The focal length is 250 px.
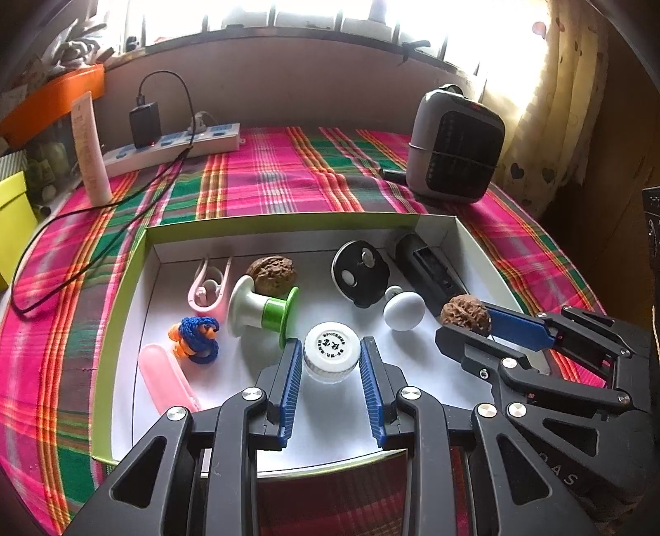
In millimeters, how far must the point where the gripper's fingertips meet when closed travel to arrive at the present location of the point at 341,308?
33

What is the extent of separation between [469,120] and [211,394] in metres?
0.32

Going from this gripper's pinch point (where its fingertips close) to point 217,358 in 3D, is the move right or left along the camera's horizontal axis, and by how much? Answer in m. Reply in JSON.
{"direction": "left", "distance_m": 0.062}

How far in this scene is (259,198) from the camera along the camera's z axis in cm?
22.8

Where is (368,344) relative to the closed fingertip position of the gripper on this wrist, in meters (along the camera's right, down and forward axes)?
(0.018, -0.006, -0.020)

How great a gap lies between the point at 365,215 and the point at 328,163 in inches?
6.85

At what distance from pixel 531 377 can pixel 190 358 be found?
16.5 centimetres

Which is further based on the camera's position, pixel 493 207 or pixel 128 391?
pixel 493 207

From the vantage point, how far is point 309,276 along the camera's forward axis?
0.17m

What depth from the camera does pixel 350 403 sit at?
0.12 metres

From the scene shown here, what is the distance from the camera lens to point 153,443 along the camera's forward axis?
0.161 feet

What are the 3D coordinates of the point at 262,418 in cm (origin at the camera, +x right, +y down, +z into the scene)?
(-2.1, 4.4, 7.1)

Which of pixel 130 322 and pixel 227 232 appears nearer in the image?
pixel 130 322

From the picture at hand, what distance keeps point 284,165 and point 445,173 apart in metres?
0.19

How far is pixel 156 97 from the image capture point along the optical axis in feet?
1.05

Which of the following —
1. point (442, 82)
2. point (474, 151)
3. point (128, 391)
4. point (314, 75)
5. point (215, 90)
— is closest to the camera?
point (128, 391)

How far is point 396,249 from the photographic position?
0.18m

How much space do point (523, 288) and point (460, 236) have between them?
0.10 metres

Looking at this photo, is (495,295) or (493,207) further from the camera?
(493,207)

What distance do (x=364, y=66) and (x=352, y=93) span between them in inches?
2.88

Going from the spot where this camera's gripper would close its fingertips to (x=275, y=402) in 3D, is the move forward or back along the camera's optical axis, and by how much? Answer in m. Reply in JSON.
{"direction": "back", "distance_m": 0.056}

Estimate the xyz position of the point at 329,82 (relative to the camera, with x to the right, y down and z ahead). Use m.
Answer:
(-0.001, -0.412, 0.414)

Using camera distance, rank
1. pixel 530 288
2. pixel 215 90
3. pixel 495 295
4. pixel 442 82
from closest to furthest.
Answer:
pixel 495 295
pixel 530 288
pixel 215 90
pixel 442 82

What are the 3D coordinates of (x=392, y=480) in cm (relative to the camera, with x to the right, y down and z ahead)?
(3.1, 9.9, 9.5)

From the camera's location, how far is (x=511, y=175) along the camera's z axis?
561 millimetres

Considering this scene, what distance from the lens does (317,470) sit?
0.228 feet

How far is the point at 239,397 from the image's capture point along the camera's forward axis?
2.95 inches
